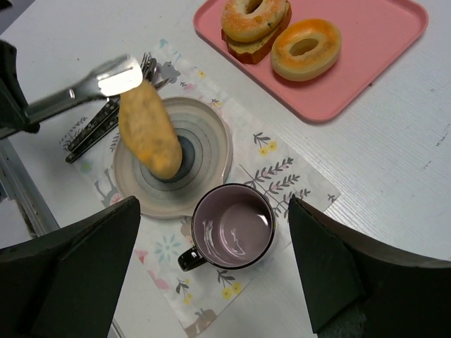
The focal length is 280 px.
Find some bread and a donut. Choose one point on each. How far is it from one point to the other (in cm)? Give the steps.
Bread: pixel (249, 53), depth ≈ 40.7 cm
Donut: pixel (306, 49), depth ≈ 39.0 cm
Offset in the image plane ≈ 7.9 cm
Depth offset = 40.7 − 39.0 = 1.7 cm
Distance = √(offset in the image plane² + depth offset²) = √(7.9² + 1.7²) = 8.1 cm
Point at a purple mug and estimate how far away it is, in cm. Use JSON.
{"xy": [234, 220], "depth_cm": 36.6}
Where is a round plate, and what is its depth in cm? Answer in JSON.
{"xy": [201, 129], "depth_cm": 41.4}
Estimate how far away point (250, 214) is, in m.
0.362
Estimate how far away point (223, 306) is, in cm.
34.6
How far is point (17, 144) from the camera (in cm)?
52.6
